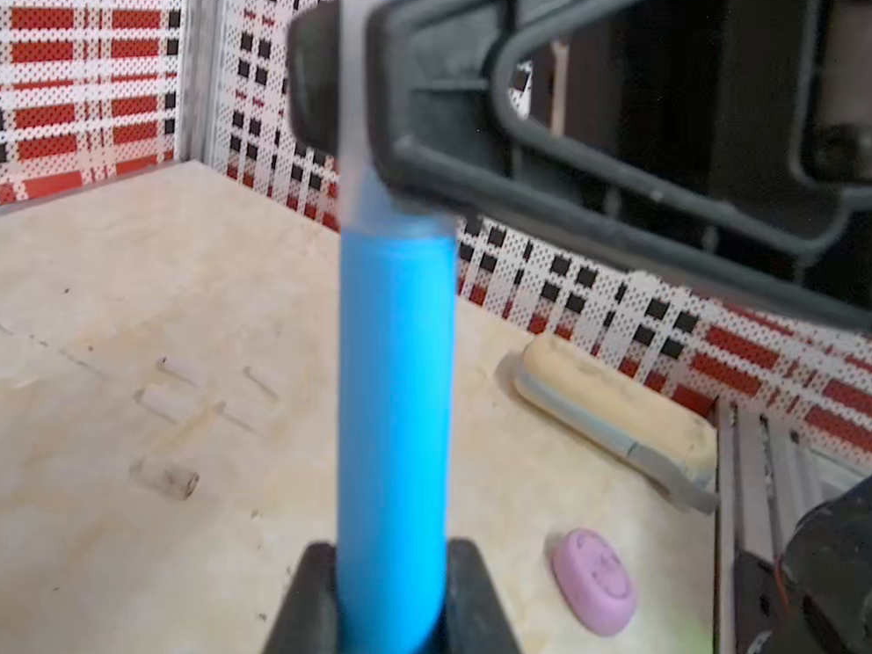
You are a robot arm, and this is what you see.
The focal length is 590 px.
**Question:** How wide does the hand have to open to take the cream brush at pixel (611,416)? I need it in millimetres.
**Answer:** 65 millimetres

**Question:** Which is farther away in this picture, the cream brush at pixel (611,416) or the blue pen at pixel (391,416)?
**Answer:** The cream brush

